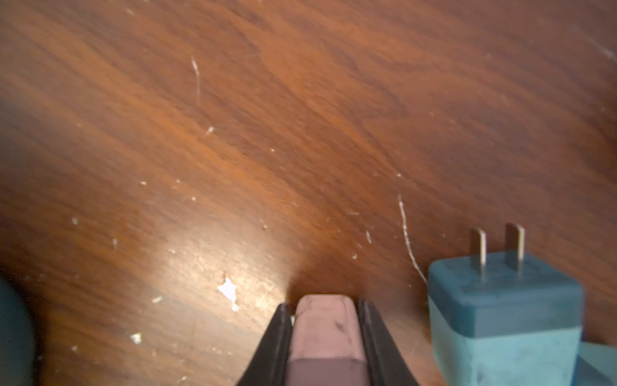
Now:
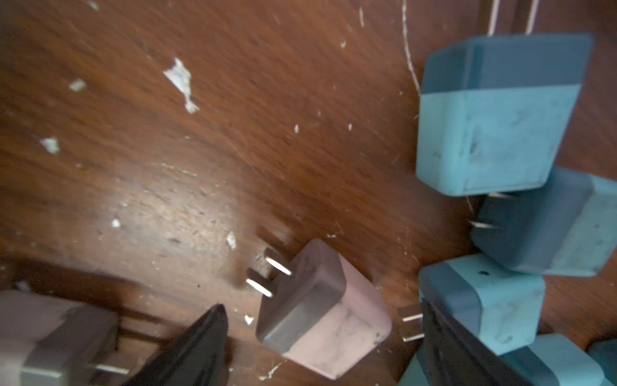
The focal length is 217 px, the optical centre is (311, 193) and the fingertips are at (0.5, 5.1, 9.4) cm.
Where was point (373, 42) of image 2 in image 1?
[380, 253]
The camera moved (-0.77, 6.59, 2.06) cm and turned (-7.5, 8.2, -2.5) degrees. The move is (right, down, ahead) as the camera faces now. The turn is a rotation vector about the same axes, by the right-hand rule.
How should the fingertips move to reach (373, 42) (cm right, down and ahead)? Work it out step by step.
In image 1: (380, 253)
Lens distortion: small
With the camera's turn undone = (380, 253) rotated by (7.5, -8.2, 2.5) degrees = (344, 224)
Shift in y = 224 - 42 = 182 px
Pixels from centre = 224 - 193 = 31 px
Depth = (focal length * move down - pixels from centre * move ahead) / shift = (217 * 6.59 - 31 * 2.06) / 182 = (1430.03 - 63.86) / 182 = 1366.17 / 182 = 7.5 cm
Right of the camera ≈ 2.1 cm
Down from the camera ≈ -4.9 cm
From the fingertips = (right, down, depth) - fingertips = (2.1, -4.9, 7.5) - (0.5, 5.1, 9.4) = (1.6, -10.0, -1.9) cm
If I closed now, would that point be between the fingertips? no
